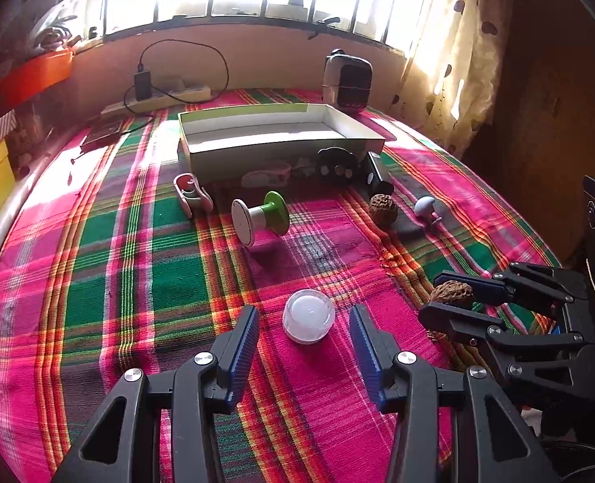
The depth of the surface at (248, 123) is 13 inches.
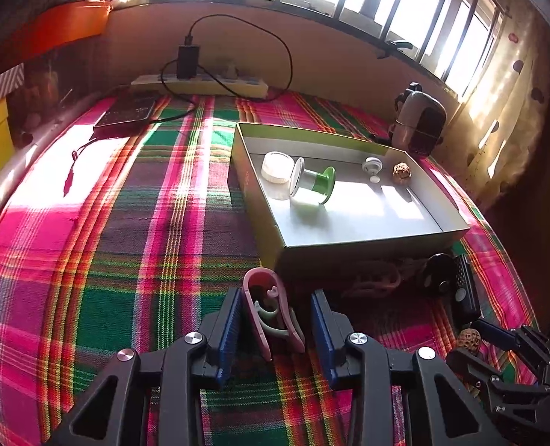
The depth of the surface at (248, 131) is 8 inches.
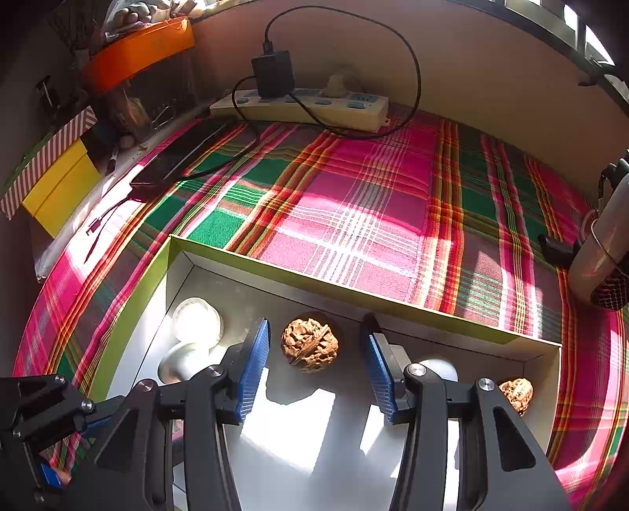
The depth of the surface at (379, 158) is 8 inches.
